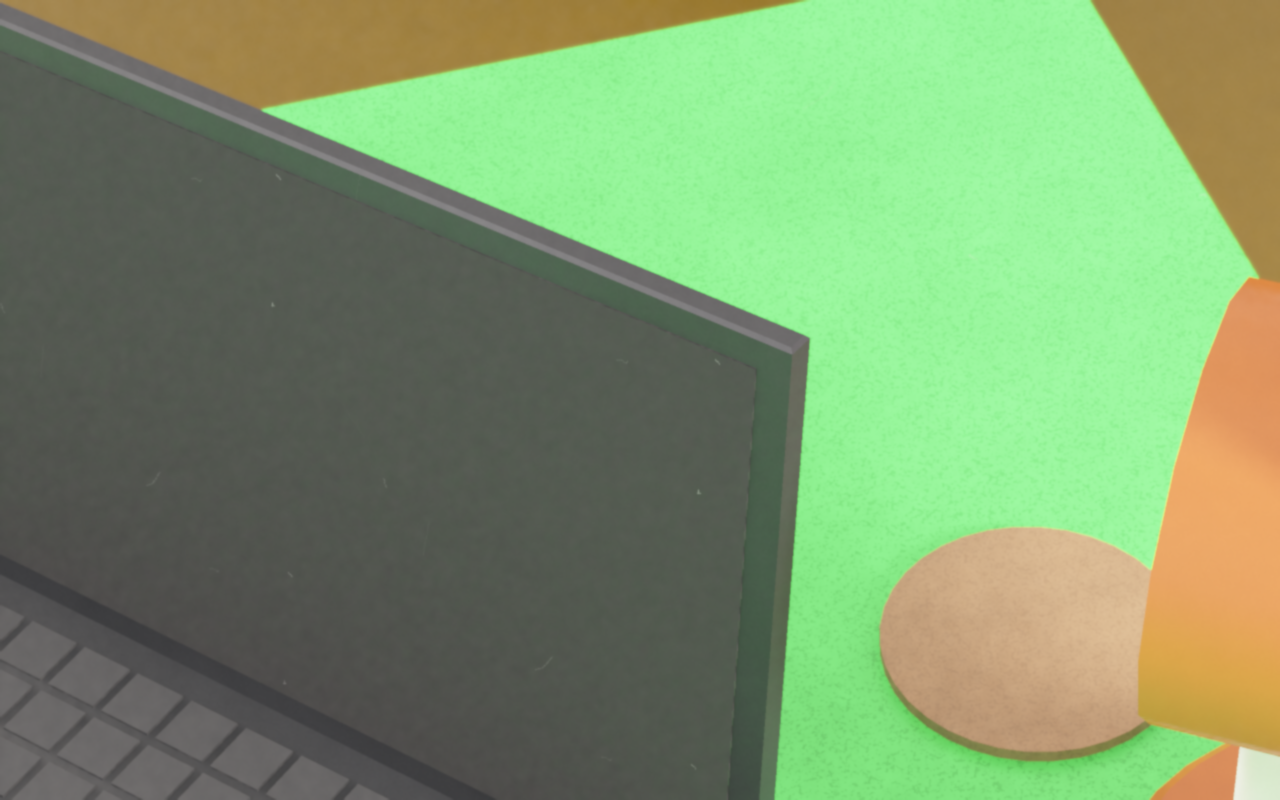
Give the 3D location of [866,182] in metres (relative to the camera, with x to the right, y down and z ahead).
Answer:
(0.073, -0.070, 1.203)

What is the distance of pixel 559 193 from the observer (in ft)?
3.951

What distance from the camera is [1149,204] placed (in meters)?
1.191

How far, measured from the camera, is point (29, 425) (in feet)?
3.369

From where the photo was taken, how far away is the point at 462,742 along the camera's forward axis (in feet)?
3.247

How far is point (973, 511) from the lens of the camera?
1.094 metres

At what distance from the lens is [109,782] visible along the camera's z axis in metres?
1.014

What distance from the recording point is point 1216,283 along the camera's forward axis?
1.163 m

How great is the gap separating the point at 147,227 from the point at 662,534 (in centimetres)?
16.0

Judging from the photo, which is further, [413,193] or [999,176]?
[999,176]

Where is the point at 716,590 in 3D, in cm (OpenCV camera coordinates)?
(1.8, 4.6, 90.4)

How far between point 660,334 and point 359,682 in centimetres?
17.9

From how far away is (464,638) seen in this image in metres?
0.967

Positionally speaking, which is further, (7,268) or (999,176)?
(999,176)

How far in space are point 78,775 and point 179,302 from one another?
0.463 ft

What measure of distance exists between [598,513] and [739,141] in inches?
12.96

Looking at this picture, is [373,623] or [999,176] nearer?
[373,623]

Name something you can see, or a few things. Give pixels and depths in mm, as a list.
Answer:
- coaster (1020, 643): 1051 mm
